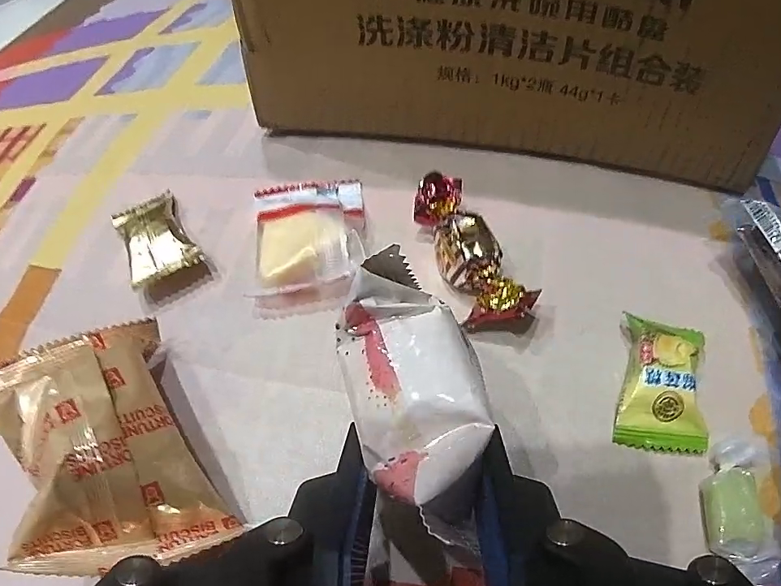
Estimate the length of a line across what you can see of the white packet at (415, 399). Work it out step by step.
Actual span ≈ 2.6 cm
Edge pixels: (353, 415), (483, 382)
Span in the image = √((483 − 353)² + (415 − 382)²) = 134 px
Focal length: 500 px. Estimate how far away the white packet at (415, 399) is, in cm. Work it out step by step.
Distance = focal length × actual span / span in the image = 500 × 2.6 / 134 = 9.7 cm
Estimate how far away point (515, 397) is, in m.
0.145
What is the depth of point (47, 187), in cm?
20.5
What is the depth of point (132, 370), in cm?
12.2
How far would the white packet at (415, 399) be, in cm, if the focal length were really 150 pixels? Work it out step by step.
Distance = focal length × actual span / span in the image = 150 × 2.6 / 134 = 2.9 cm
